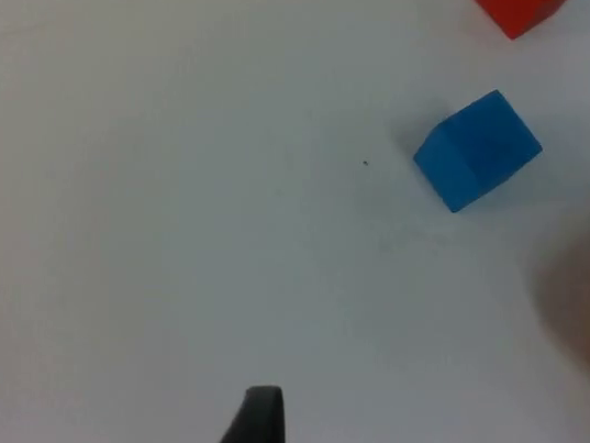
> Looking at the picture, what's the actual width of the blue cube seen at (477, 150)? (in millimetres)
69 millimetres.
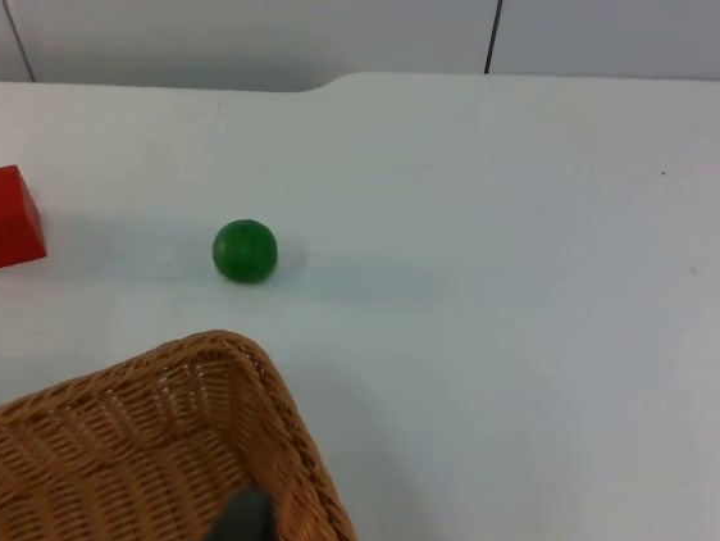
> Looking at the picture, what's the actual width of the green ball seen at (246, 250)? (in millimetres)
44 millimetres.
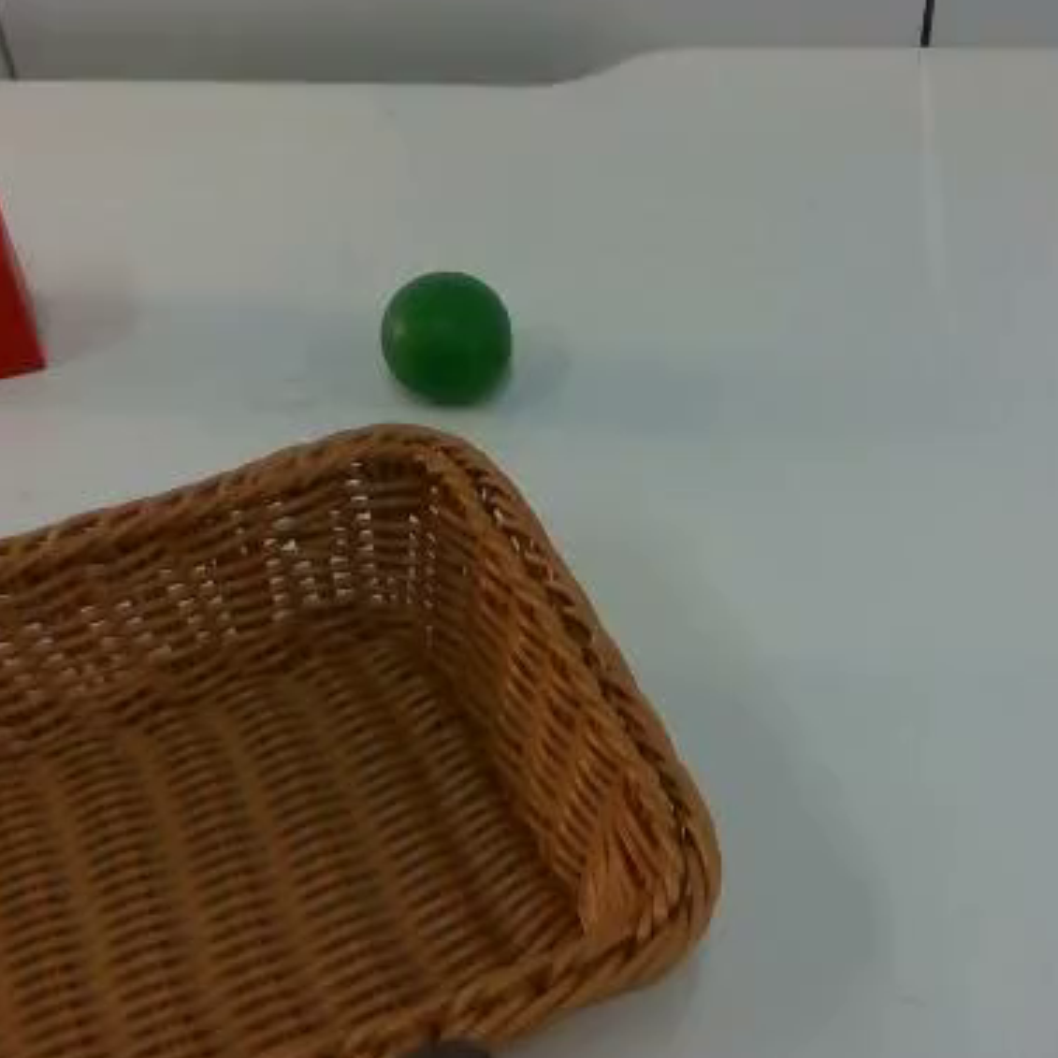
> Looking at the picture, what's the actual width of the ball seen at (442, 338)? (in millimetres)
45 millimetres.
